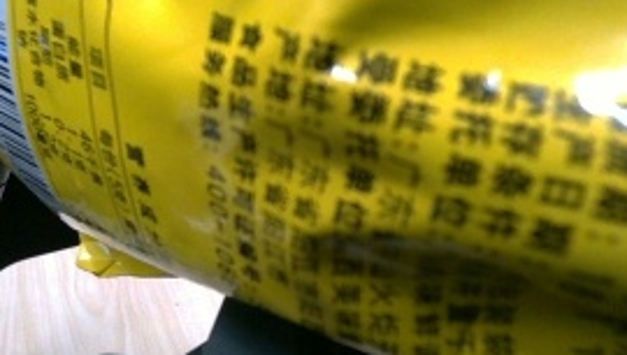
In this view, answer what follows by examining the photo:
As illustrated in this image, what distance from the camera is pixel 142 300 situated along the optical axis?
0.303 meters

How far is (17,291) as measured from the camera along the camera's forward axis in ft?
1.025

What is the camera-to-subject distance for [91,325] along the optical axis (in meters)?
0.282

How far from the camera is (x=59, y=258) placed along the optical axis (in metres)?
0.345

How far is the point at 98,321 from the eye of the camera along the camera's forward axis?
0.286 m

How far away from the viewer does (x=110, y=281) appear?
0.320m

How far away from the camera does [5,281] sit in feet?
1.054

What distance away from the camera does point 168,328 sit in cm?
28.0
